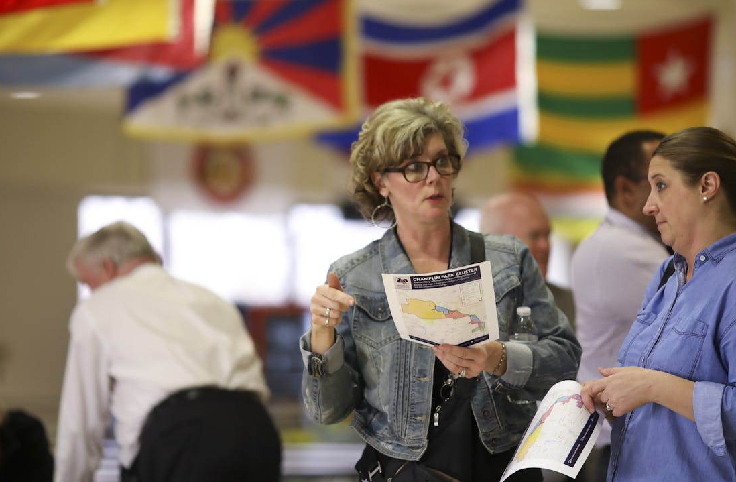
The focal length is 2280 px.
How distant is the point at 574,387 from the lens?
15.7 feet

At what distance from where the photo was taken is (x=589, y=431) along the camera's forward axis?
15.3 feet

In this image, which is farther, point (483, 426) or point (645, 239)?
point (645, 239)

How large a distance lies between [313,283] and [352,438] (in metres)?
7.37

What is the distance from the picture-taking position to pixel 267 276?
29.5 meters

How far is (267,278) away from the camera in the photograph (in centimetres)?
2946

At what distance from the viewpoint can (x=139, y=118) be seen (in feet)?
58.9

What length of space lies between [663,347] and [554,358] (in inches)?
26.7

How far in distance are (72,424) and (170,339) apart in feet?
1.55

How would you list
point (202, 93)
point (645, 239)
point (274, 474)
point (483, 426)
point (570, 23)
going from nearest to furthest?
point (483, 426)
point (645, 239)
point (274, 474)
point (202, 93)
point (570, 23)

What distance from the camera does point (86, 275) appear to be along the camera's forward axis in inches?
341

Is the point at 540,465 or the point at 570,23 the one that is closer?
the point at 540,465

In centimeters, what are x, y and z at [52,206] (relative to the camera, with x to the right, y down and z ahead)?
(-404, -45, 2918)

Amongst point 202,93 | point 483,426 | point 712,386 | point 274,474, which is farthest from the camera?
point 202,93

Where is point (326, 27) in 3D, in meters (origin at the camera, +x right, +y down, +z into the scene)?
(-0.32, -1.65, 17.56)

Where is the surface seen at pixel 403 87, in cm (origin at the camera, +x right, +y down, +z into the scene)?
(30, -130, 1925)

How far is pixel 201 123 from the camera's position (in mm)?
17854

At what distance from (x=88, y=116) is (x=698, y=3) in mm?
13927

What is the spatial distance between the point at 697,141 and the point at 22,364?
24.8 meters

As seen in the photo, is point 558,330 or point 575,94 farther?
point 575,94

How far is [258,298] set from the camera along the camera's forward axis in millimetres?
29289

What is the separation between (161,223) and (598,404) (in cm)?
2485

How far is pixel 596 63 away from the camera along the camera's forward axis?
20.5 meters
